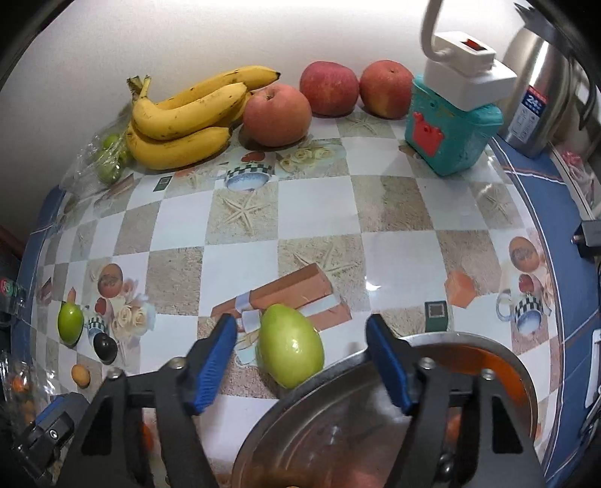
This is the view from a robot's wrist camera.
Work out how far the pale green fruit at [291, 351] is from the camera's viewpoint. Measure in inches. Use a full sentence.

In this image, the depth of the pale green fruit at [291, 351] is roughly 4.8 inches.

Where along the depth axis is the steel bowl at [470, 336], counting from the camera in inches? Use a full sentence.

The range from the camera to the steel bowl at [470, 336] is 4.4 inches.

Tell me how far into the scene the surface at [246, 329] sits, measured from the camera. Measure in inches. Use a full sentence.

The camera depth at the surface at [246, 329] is 6.4 inches.

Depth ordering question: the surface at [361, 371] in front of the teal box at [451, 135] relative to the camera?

Yes

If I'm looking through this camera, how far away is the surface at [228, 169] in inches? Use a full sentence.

The depth of the surface at [228, 169] is 8.9 inches.

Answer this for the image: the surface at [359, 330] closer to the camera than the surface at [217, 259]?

Yes

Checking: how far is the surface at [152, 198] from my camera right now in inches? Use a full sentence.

The range from the camera to the surface at [152, 198] is 9.0 inches.

